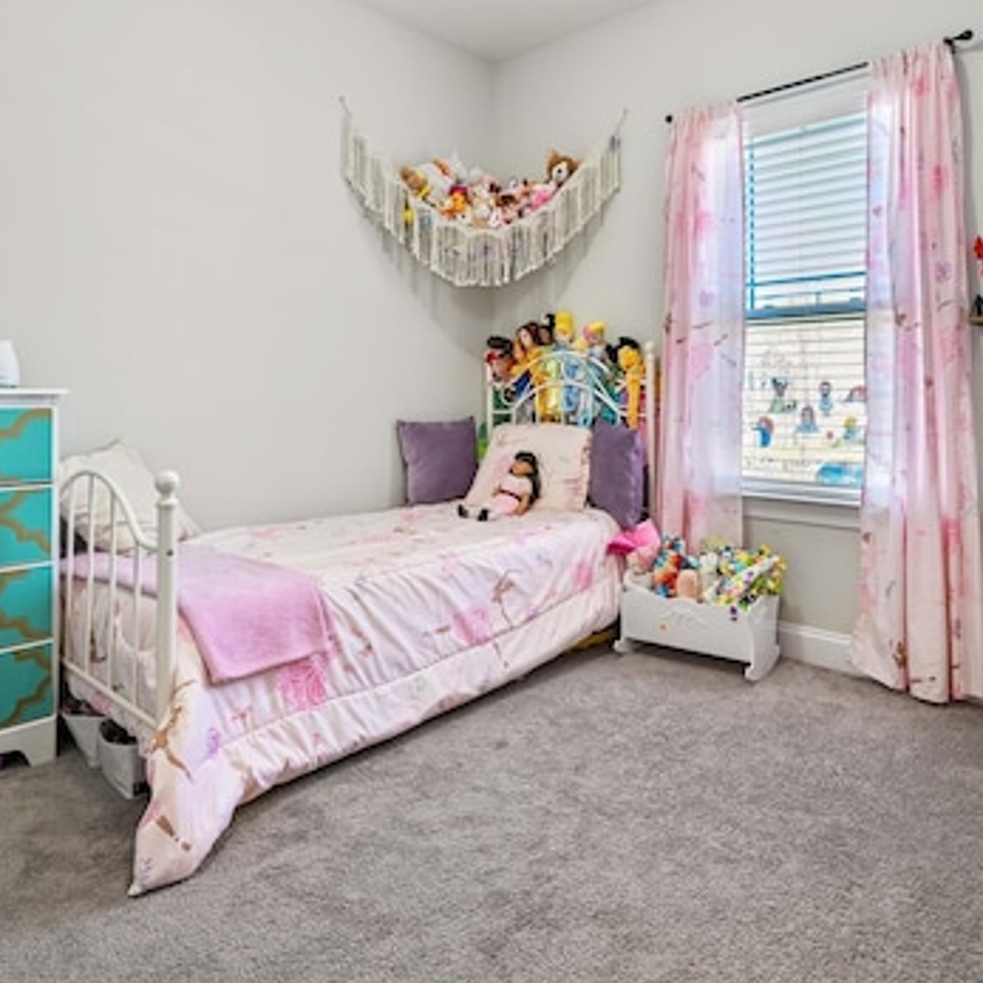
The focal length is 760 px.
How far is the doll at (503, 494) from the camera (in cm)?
323.0
